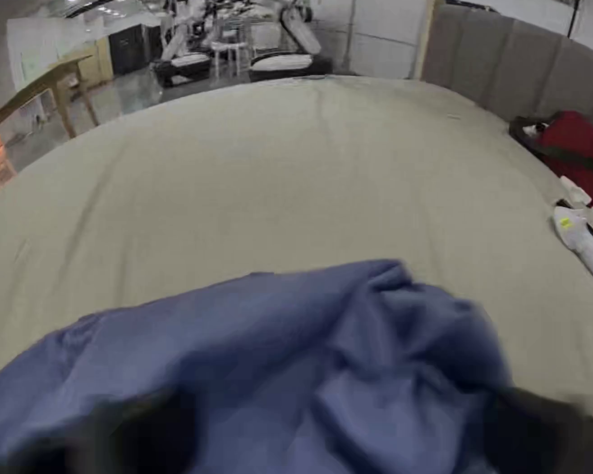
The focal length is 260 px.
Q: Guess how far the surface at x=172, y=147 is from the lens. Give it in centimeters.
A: 34.2
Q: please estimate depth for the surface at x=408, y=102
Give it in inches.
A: 20.3
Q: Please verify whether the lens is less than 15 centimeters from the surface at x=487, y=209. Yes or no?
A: no
